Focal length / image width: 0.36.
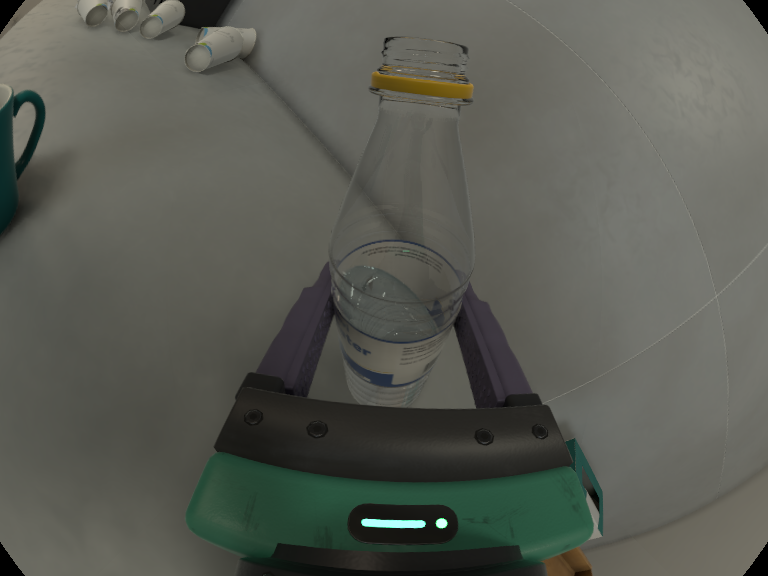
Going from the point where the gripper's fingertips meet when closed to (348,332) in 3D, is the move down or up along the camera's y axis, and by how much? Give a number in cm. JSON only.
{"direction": "down", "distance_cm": 2.6}

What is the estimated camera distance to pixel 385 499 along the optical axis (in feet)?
0.130

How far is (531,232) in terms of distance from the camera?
1.174ft

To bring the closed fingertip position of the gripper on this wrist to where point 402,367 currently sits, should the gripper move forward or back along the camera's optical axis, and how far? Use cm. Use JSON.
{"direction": "back", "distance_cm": 4.1}

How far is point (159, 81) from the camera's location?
24.2 cm

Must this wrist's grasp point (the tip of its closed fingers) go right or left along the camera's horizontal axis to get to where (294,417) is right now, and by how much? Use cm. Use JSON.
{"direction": "left", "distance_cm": 2.7}

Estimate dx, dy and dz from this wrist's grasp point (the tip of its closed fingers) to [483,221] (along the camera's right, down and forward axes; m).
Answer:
(0.141, -0.092, 0.218)

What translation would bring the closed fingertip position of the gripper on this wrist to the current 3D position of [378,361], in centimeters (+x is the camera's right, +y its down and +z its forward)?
(-1.0, 4.0, -4.4)

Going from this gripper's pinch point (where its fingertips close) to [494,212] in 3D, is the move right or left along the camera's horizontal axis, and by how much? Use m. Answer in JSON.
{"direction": "right", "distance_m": 0.155}

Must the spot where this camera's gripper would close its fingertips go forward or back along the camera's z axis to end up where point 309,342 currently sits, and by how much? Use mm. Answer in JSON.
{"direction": "back", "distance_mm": 73}

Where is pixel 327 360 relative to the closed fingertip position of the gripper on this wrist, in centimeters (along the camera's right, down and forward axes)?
(-5.6, 6.9, 6.3)

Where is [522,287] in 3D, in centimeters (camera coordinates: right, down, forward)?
(21.2, -0.1, 38.9)

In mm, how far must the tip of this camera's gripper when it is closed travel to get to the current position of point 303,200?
223

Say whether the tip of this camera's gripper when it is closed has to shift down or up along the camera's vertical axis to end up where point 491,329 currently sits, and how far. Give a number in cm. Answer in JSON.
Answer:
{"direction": "down", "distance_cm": 2.4}

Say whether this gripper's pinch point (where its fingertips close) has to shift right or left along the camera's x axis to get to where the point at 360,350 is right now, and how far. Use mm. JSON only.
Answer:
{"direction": "left", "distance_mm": 18}

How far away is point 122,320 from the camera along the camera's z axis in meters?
0.125

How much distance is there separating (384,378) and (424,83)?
0.128m

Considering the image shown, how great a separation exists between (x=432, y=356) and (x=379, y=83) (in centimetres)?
11.7

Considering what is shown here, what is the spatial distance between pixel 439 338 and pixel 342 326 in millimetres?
44

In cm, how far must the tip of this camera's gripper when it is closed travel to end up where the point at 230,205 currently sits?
19.6
